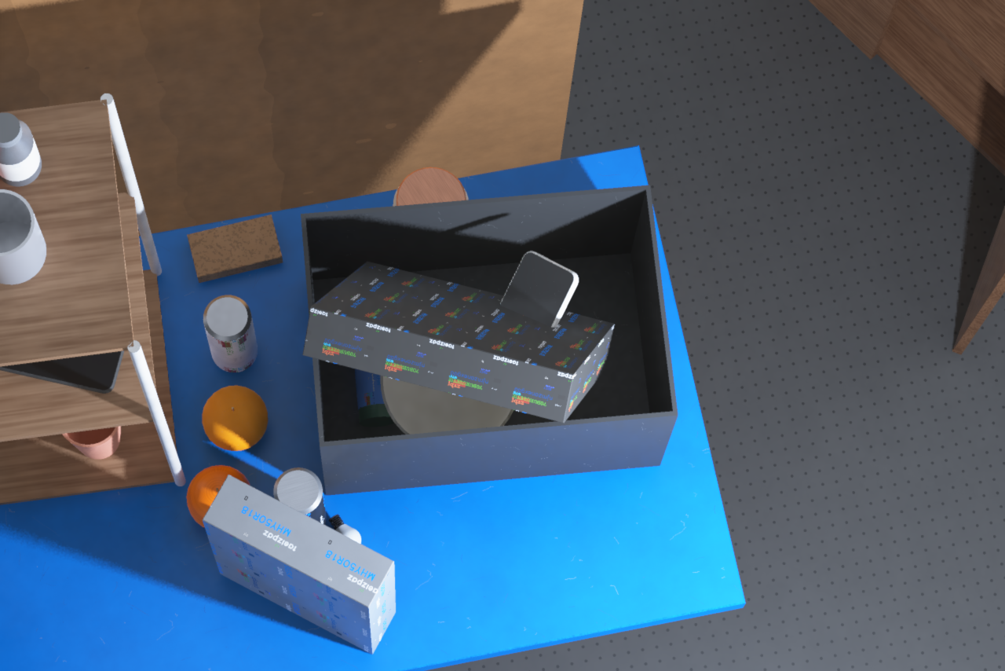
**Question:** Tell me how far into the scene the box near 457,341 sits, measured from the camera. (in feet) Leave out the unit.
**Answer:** 9.1

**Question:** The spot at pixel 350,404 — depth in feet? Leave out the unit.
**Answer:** 10.1

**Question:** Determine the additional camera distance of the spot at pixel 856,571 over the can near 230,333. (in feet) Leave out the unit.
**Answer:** 3.1

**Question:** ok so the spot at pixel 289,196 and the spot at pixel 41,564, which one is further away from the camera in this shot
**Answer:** spot at pixel 289,196

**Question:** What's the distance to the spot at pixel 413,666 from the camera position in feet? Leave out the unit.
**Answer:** 9.9

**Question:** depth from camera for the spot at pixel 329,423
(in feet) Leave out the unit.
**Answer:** 10.1

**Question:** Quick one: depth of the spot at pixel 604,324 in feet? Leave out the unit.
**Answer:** 9.6

